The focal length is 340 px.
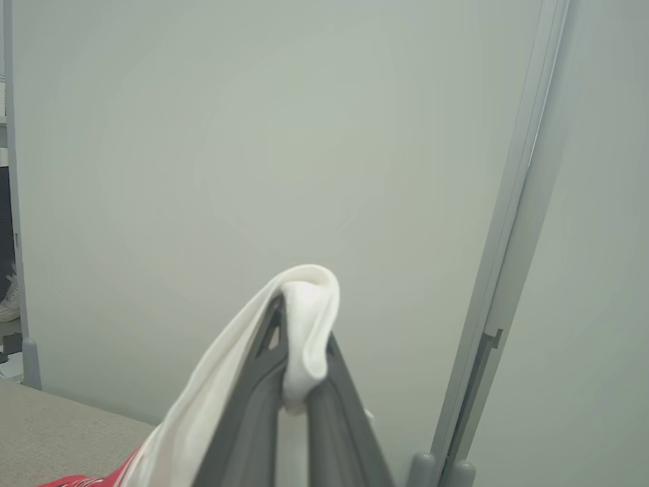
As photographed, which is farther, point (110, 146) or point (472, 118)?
point (110, 146)

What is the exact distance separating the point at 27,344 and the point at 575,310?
3.550 ft

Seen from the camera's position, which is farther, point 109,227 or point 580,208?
point 109,227

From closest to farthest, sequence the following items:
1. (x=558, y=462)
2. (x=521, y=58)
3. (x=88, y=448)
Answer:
(x=88, y=448) → (x=521, y=58) → (x=558, y=462)

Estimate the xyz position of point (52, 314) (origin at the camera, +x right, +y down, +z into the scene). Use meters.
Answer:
(-0.608, 0.159, 0.706)

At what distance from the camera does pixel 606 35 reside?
0.48m

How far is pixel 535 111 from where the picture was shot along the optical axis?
520 mm

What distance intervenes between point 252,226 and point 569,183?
1.604 ft

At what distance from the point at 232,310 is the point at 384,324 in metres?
0.28

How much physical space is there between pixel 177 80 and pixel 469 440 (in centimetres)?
80.0

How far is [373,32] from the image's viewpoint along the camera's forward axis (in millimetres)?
523

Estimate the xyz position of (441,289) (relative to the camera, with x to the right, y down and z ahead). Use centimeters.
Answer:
(18.8, 7.4, 58.2)

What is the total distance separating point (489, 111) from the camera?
52.6cm

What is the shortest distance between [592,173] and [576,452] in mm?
445

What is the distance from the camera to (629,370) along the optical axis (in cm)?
55.1

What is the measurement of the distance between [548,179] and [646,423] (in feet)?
1.34

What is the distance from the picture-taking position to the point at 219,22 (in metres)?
0.55

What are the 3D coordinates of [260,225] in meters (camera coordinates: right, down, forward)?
(-0.114, -0.033, 0.601)

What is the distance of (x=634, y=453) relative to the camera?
1.868 ft

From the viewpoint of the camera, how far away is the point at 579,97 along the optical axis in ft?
1.65

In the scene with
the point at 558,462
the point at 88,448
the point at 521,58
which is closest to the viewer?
the point at 88,448

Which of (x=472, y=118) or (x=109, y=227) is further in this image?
(x=109, y=227)

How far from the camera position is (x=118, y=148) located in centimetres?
61.1
